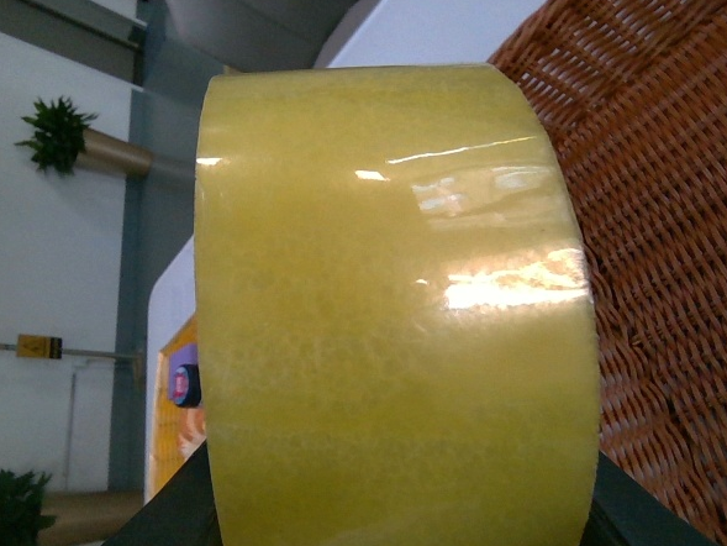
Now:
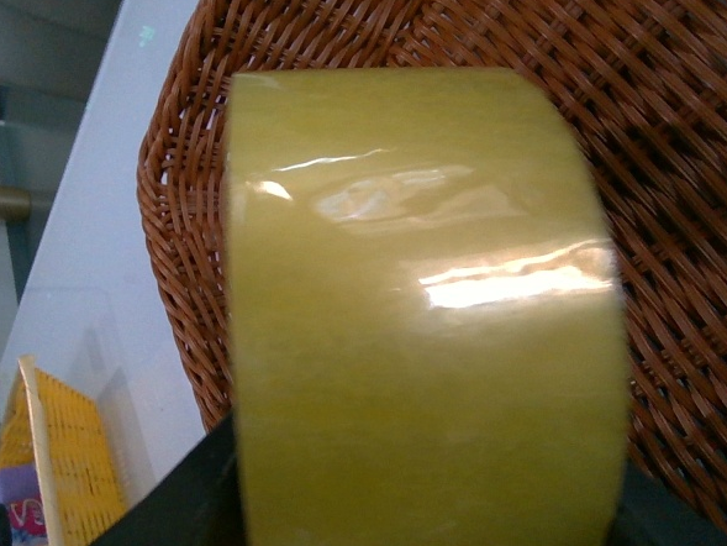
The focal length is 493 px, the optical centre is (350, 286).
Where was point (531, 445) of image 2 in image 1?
moved
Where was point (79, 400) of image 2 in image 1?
hidden
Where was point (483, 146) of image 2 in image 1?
moved
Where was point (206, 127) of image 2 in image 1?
hidden
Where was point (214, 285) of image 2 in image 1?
hidden
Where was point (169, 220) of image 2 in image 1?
hidden
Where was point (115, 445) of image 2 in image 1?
hidden
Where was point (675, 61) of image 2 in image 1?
out of view
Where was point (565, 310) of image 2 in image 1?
moved
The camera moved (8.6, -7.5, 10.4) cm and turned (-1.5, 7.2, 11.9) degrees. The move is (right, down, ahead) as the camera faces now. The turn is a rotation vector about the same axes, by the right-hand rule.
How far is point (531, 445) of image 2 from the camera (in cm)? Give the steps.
Match in image 1: it moved, so can't triangulate
Depth ≈ 6.5 cm
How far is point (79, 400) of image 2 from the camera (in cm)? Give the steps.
Match in image 1: hidden, so can't triangulate
Depth ≈ 41.8 cm
